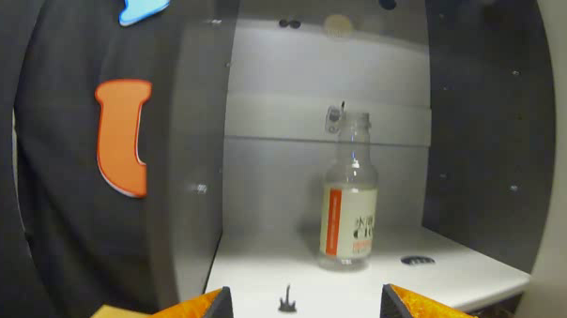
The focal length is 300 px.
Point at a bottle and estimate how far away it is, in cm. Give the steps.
Pixel: (350, 177)
Edge pixels: (324, 188), (377, 192)
Apparent span = sqrt((377 - 324)^2 + (192 - 188)^2) = 53 px
Actual span: about 5.6 cm
Depth = focal length * actual span / apparent span = 300 * 5.6 / 53 = 31.7 cm
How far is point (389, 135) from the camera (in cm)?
45.4
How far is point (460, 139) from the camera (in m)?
0.39
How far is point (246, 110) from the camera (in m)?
0.41
